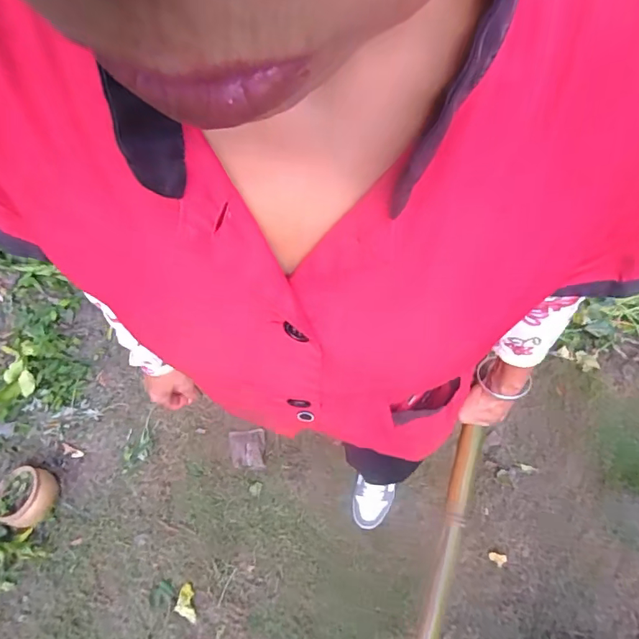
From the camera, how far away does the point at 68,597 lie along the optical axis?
42.89 inches

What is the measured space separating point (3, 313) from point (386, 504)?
1.131 metres

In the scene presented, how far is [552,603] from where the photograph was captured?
104.1 centimetres

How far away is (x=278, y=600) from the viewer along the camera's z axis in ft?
3.538

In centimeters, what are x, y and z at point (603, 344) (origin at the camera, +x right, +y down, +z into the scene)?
(74.7, 6.5, 127.2)

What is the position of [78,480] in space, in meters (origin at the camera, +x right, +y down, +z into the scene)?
(-0.602, 0.401, 1.207)

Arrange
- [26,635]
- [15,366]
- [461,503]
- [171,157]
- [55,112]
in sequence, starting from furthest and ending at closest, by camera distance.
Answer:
[15,366]
[26,635]
[461,503]
[55,112]
[171,157]

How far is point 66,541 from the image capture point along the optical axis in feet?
3.730

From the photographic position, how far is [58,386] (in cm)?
125.5

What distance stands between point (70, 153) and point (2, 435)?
1257 mm

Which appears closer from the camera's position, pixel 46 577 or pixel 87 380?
pixel 46 577

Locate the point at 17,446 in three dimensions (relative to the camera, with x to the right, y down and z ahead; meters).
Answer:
(-0.758, 0.319, 1.216)

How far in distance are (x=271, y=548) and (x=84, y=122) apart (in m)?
1.102

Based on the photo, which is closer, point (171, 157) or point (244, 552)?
point (171, 157)

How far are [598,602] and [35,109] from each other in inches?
51.49

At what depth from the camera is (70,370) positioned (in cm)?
127.7

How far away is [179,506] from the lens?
1.164 meters

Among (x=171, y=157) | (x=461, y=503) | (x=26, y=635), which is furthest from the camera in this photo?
(x=26, y=635)

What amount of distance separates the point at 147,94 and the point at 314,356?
20.4 centimetres

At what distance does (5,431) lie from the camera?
121.4 centimetres

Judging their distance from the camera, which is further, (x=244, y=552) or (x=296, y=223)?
(x=244, y=552)

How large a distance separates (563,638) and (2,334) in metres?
1.529

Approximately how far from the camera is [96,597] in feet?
3.583
